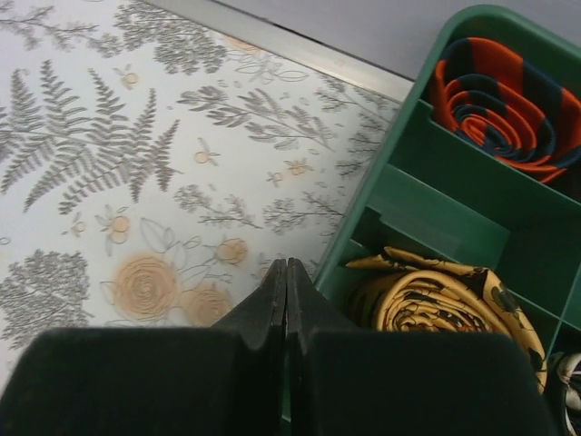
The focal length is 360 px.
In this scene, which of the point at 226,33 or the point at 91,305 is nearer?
the point at 91,305

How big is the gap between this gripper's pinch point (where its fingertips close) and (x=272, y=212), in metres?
0.091

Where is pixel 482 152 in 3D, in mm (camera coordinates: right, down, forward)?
(107, -39, 198)

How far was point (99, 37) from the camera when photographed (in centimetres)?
24.3

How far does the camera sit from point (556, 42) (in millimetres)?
177

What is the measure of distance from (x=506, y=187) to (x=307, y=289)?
16.7 centimetres

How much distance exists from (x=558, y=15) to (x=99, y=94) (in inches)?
13.76

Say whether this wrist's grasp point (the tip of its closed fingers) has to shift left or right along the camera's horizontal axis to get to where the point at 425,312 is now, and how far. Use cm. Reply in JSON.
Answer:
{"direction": "right", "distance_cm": 6.9}

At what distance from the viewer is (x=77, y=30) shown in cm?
24.2

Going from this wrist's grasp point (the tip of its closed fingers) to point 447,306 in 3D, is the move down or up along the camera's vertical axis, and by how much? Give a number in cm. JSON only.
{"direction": "down", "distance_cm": 2.3}

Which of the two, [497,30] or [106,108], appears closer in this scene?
[497,30]

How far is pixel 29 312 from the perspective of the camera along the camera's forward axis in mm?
212

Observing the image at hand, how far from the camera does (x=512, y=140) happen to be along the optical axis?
0.213 metres

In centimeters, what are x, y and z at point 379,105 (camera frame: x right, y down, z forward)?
(6.3, -8.3, 25.5)

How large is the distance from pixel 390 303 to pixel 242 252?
9.8 cm

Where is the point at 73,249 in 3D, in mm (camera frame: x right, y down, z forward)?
(-135, 17, 220)

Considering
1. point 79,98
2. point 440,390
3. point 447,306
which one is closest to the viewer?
point 440,390

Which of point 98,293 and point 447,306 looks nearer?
point 447,306

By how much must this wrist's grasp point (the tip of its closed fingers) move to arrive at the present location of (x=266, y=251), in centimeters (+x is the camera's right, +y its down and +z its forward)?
(-1.4, 0.0, 8.2)

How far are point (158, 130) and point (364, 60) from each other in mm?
155

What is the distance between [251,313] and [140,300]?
0.157 meters

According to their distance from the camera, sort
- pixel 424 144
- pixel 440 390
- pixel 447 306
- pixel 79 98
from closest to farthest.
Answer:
1. pixel 440 390
2. pixel 447 306
3. pixel 424 144
4. pixel 79 98

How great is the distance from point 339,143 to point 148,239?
14.2 cm

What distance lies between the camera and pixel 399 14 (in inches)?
10.34

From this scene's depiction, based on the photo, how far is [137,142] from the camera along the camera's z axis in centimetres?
23.4

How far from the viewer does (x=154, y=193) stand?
0.754 feet

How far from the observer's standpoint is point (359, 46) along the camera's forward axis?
259 millimetres
